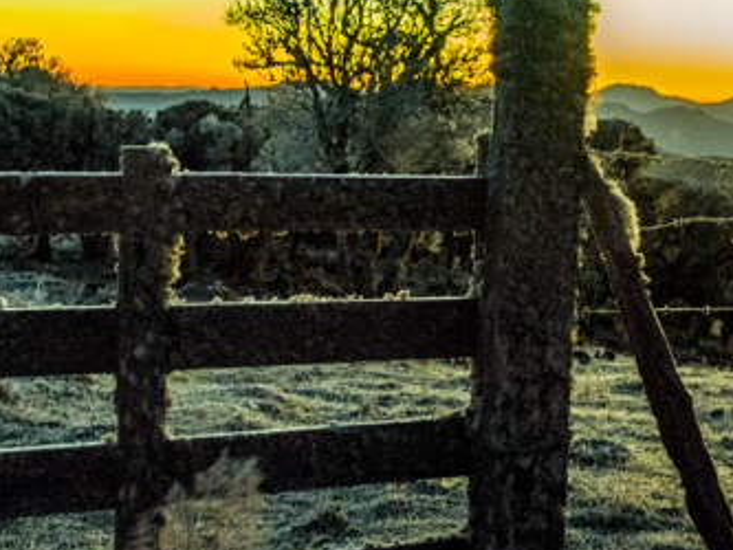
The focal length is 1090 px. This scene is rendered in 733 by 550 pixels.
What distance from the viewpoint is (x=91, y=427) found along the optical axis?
9737 mm

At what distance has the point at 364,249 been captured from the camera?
29.0 m

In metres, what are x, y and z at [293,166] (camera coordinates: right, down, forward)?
(-2.35, -3.75, 37.31)

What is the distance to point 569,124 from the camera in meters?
4.10

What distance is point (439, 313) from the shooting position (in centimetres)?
417

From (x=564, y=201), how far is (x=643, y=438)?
21.2 ft

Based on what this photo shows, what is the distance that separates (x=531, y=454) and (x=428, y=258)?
30205 millimetres

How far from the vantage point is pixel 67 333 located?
3802 mm

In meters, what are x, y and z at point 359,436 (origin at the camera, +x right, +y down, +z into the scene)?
(-0.01, 0.59, 4.06)

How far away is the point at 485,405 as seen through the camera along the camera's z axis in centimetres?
415

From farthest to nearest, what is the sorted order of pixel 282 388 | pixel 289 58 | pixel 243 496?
pixel 289 58
pixel 282 388
pixel 243 496

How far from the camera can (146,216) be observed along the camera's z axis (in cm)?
383

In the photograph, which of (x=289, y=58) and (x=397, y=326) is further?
(x=289, y=58)

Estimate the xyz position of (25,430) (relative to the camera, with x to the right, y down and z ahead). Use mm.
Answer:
(-2813, 1278, 9646)

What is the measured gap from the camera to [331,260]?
33.6 meters

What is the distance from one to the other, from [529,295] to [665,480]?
190 inches

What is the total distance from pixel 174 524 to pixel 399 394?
28.5ft

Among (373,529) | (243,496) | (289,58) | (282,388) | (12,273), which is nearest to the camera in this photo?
(243,496)

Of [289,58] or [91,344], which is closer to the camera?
[91,344]

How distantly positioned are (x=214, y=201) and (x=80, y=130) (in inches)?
1545

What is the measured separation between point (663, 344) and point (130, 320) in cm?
213

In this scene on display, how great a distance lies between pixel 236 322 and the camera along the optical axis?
3947mm

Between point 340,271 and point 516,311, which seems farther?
point 340,271
